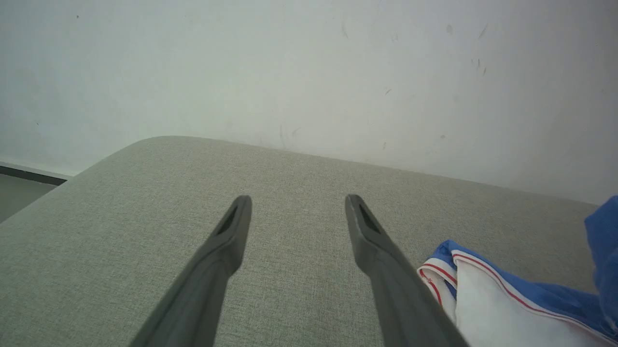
The spot at pixel (301, 224) appears at a camera distance of 12 inches.
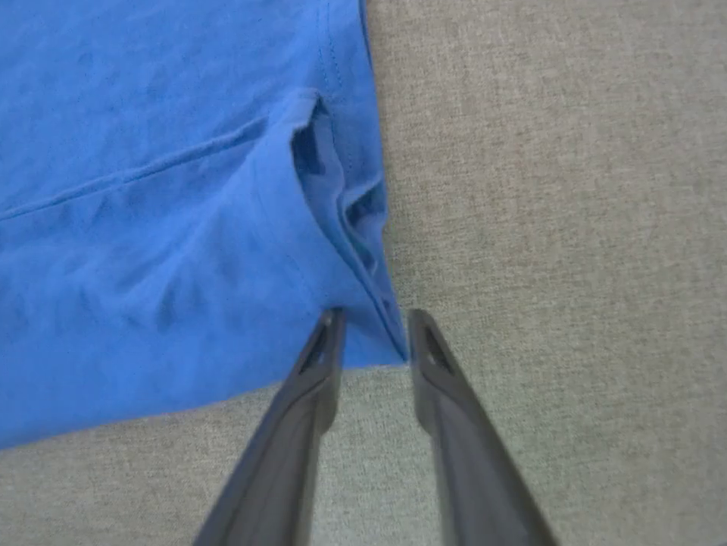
The spot at pixel (82, 299) appears at a camera distance of 5 inches.
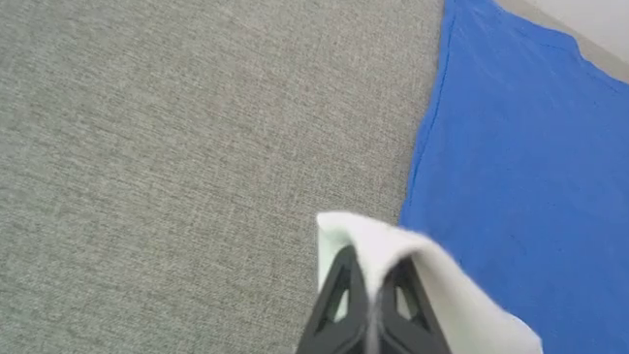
The spot at pixel (500, 228) appears at a camera distance of 9 inches.
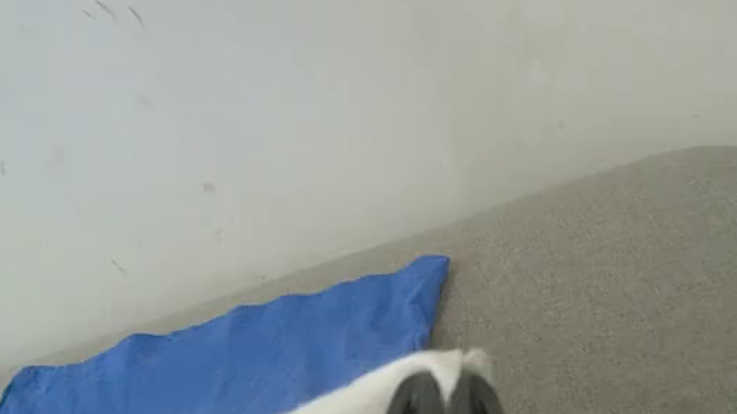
The spot at pixel (148, 198) appears at a camera distance of 26 inches.
